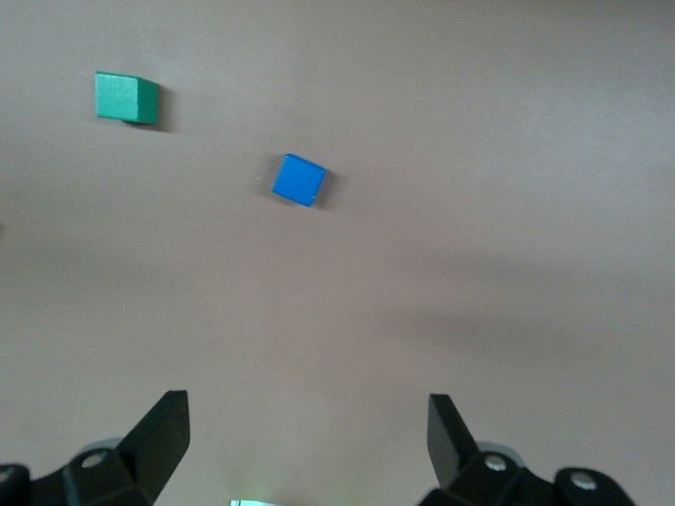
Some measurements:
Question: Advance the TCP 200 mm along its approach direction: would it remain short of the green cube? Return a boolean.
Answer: True

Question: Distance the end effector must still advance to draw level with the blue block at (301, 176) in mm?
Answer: About 343 mm.

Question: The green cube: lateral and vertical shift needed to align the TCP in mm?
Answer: Left 232 mm, up 203 mm.

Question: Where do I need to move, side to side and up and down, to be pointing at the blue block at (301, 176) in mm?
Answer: Left 33 mm, up 115 mm.

